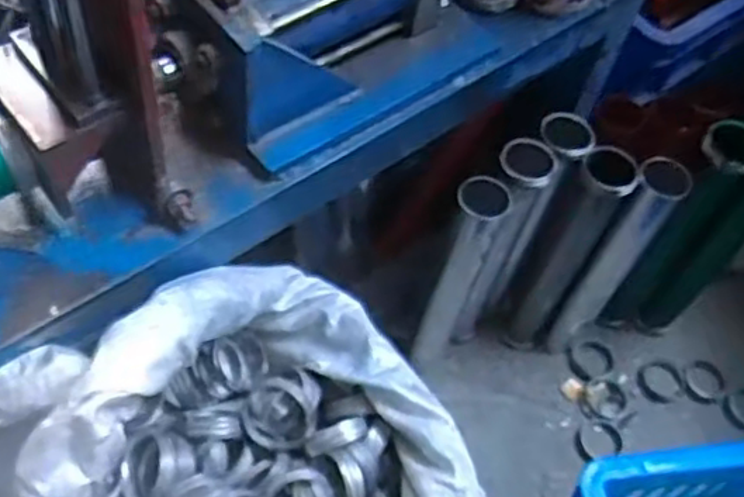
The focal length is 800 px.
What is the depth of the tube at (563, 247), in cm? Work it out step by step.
Edges: (625, 153), (506, 338)
Real size ≈ 26.1 cm
Size in pixels = sqrt((625 - 506)^2 + (338 - 153)^2) = 220 px
Depth = focal length * real size / size in pixels = 800 * 26.1 / 220 = 94.9 cm
